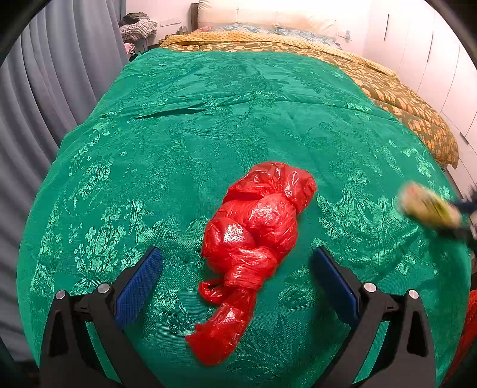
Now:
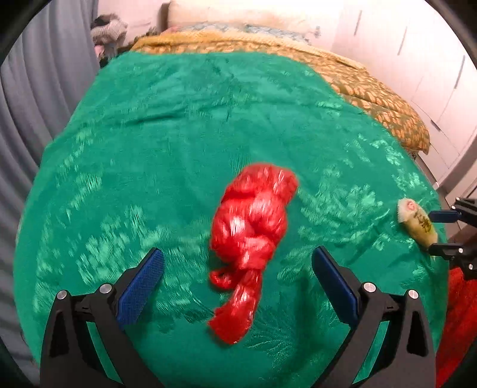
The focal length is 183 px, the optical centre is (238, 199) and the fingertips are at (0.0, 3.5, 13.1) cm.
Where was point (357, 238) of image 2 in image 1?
[380, 258]
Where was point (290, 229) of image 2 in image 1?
[301, 241]
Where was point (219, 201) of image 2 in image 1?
[221, 202]
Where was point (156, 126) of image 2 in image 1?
[173, 120]
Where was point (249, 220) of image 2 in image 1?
[248, 227]
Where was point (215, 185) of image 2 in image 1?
[223, 184]
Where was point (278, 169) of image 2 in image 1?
[292, 169]
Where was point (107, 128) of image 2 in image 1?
[125, 121]
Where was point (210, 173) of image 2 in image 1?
[220, 172]
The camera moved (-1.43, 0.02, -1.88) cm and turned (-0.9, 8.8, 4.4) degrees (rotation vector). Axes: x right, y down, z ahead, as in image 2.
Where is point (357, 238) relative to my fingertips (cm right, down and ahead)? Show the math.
Match in image 1: (380, 258)
Lens distortion: too large to triangulate
Depth ≈ 14.0 cm
Right of the camera ≈ 11.1 cm
Down from the camera ≈ 3.7 cm
From the fingertips = (right, down, depth) - fingertips = (11.1, 3.7, 14.0) - (0.0, 3.5, 13.1) = (11.1, 0.2, 0.9) cm
Between the fingers? no
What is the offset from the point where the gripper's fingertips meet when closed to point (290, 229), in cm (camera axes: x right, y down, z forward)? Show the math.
Match in image 1: (301, 241)
Lens distortion: too large to triangulate
Depth ≈ 14.2 cm
Right of the camera ≈ 4.2 cm
Down from the camera ≈ 2.4 cm
From the fingertips = (right, down, depth) - fingertips = (4.2, 2.4, 14.2) - (0.0, 3.5, 13.1) = (4.2, -1.1, 1.1) cm
Between the fingers? maybe
